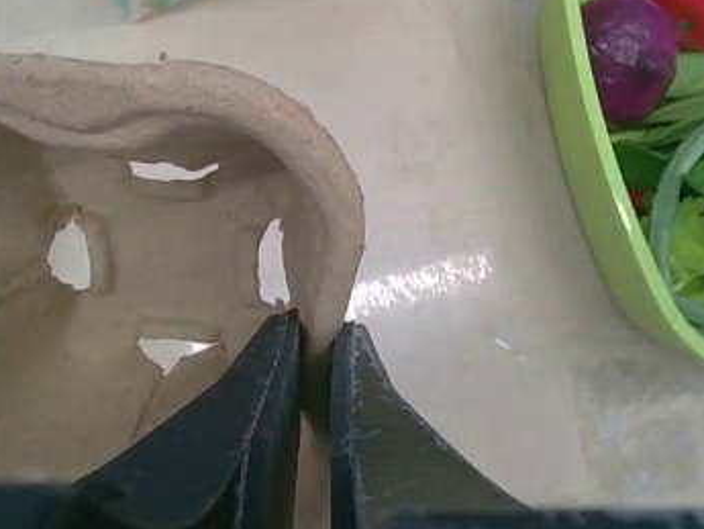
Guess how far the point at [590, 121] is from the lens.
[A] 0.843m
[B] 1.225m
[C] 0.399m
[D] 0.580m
C

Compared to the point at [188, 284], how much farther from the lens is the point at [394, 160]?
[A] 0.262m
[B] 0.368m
A

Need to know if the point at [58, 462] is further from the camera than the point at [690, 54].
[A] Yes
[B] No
B

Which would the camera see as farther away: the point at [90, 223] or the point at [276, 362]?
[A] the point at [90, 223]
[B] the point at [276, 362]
A

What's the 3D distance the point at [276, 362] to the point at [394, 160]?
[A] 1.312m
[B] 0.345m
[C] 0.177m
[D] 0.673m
B

